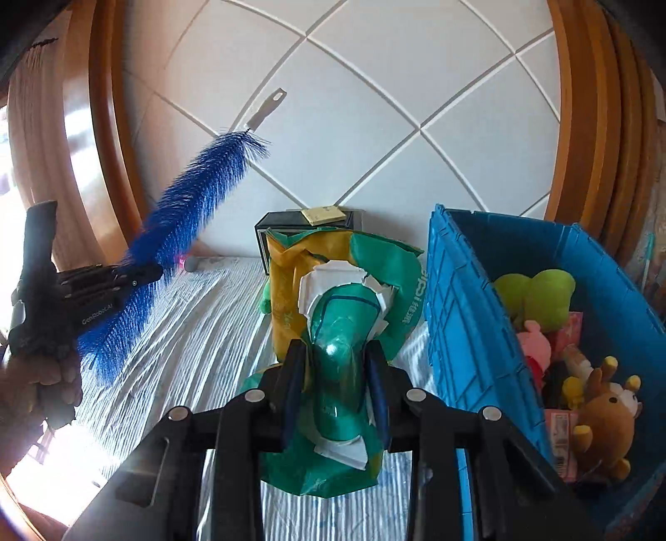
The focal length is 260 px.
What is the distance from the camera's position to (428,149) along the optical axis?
618 mm

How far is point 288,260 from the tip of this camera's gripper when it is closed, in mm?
54

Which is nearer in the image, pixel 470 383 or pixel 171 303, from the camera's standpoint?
pixel 470 383

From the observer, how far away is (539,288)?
0.355 meters

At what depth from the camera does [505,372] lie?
18.0 centimetres

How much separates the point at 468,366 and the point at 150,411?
2.130 ft

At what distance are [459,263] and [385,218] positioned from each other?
1.592 feet

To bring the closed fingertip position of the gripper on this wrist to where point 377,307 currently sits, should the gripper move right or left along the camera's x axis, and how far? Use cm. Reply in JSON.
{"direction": "right", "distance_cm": 2.0}

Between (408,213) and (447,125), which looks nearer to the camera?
(447,125)

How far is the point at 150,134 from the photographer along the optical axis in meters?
0.685

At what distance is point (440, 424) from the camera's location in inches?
2.40

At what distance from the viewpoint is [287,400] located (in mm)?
77

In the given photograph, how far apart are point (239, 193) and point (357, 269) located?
81.5cm

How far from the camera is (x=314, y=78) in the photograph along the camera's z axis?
1.787 feet

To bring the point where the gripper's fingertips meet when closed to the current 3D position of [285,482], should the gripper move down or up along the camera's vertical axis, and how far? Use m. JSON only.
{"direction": "down", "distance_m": 0.053}

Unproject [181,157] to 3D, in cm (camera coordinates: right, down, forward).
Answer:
(-55.6, -45.8, 74.4)

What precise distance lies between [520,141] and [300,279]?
803 millimetres

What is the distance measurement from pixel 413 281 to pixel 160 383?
65.5cm

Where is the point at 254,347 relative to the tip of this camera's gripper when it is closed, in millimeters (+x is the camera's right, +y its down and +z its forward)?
(-193, 124, 468)

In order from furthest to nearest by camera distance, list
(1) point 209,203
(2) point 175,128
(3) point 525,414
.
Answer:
(2) point 175,128
(1) point 209,203
(3) point 525,414

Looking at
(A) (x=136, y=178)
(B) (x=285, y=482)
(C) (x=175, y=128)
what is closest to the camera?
(B) (x=285, y=482)

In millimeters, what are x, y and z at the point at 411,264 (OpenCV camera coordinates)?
(41, -9, 128)

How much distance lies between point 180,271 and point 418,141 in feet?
3.170

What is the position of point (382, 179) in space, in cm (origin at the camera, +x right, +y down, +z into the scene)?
(14.7, -30.1, 70.0)

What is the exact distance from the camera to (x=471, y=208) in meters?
0.691

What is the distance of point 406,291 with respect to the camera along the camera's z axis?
12.5 cm

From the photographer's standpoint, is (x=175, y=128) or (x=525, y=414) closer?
(x=525, y=414)
